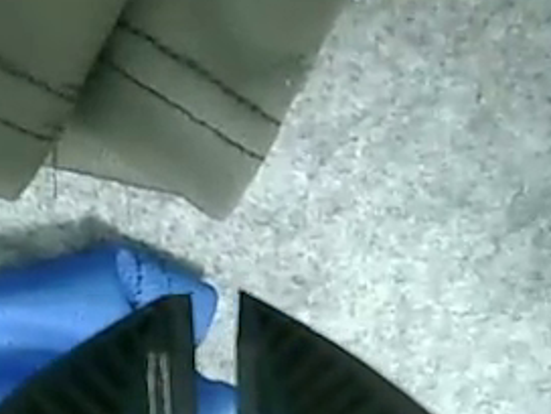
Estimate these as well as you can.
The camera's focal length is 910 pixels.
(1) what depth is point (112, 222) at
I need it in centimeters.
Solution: 16.1 cm
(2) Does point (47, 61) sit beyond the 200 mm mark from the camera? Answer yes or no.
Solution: no
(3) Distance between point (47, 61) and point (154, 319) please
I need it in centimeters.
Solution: 4.0 cm
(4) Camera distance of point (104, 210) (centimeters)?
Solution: 15.9 cm
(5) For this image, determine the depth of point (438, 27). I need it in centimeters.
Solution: 15.8 cm
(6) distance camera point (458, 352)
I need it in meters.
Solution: 0.198 m
